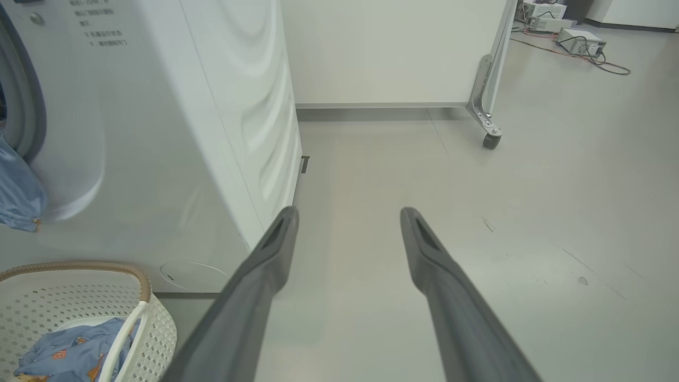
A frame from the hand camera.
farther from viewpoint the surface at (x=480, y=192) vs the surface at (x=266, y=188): surface at (x=480, y=192)
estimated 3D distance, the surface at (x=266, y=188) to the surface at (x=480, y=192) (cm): 56.1
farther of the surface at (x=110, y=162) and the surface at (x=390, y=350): surface at (x=390, y=350)
